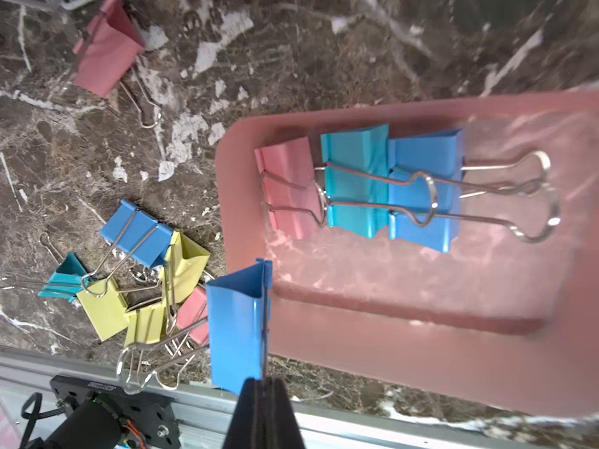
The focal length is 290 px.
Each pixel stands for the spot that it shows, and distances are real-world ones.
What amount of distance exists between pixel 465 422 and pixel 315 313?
12.1cm

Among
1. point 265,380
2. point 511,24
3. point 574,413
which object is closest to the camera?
point 265,380

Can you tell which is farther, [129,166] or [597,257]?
[129,166]

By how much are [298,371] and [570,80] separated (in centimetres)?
22.2

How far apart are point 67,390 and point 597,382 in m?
0.50

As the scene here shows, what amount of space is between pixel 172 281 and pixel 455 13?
21.3cm

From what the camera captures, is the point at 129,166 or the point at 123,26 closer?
the point at 123,26

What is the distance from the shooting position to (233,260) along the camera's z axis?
20.0cm

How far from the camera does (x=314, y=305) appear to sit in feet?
0.67

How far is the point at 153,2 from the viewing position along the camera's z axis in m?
0.17

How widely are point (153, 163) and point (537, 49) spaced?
0.22 meters

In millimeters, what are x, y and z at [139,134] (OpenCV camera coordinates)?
(-117, -61, 195)

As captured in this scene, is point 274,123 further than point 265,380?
Yes

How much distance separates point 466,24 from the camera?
0.454 feet

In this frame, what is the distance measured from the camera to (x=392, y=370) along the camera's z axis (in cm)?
20.0

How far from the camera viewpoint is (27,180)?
23.9 cm

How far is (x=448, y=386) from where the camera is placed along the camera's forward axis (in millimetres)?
192

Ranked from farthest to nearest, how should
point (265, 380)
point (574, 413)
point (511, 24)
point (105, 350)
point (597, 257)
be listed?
point (105, 350)
point (574, 413)
point (597, 257)
point (511, 24)
point (265, 380)

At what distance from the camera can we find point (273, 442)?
6.4 centimetres

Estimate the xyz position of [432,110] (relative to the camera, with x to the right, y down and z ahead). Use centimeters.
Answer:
(6.4, -5.2, 15.1)

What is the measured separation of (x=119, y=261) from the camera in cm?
24.2

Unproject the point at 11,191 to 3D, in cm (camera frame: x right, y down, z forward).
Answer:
(-28.6, -3.1, 24.9)

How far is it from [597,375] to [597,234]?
2.99 inches
